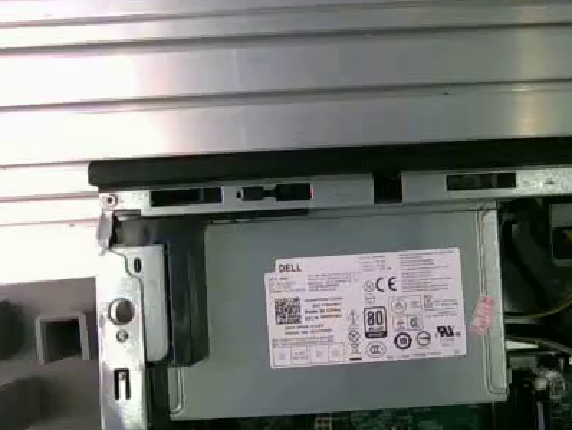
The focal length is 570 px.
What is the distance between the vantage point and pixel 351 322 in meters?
0.222

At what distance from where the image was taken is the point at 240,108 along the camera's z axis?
39.0 centimetres

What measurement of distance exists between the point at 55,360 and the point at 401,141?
0.258 m

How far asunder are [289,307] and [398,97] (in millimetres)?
210

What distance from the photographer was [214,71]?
39.3cm

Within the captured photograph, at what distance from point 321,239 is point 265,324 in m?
0.040

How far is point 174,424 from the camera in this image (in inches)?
9.09

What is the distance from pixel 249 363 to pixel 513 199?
0.402 ft

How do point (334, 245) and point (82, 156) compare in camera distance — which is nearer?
point (334, 245)

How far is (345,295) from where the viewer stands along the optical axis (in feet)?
0.730

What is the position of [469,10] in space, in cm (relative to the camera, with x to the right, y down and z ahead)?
(12.5, -13.9, 38.3)

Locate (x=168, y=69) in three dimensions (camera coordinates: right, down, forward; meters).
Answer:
(-0.078, -0.097, 0.395)

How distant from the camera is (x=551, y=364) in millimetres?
348

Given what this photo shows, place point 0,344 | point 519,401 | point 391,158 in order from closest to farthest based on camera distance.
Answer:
point 391,158 < point 519,401 < point 0,344

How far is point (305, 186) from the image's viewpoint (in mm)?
217

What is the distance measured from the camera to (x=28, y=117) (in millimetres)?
400

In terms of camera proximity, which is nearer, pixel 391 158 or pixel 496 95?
pixel 391 158

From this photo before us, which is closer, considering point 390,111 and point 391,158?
point 391,158

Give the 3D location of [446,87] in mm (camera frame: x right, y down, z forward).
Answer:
(109, -87, 382)

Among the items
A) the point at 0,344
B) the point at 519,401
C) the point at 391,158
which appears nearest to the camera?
the point at 391,158

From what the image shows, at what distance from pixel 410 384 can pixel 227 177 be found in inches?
4.22

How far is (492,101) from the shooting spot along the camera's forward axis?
14.87 inches

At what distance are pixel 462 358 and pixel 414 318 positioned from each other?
2.5 centimetres
